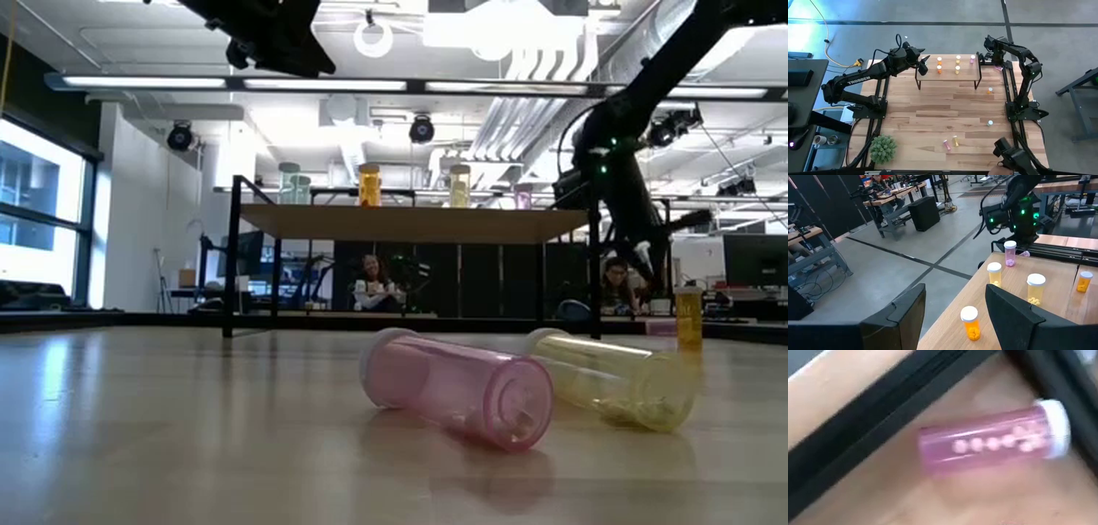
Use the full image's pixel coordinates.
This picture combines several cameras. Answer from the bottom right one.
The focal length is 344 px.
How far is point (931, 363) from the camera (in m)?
0.136
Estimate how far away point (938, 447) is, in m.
0.154
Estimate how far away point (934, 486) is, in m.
0.162
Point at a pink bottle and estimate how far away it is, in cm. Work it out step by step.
Pixel: (993, 442)
Edges: (919, 446), (1069, 425)
Span in the image = √((1069 − 919)² + (446 − 425)²) = 151 px
Actual span ≈ 6.8 cm
Distance from the camera = focal length × actual span / span in the image = 344 × 6.8 / 151 = 15.5 cm
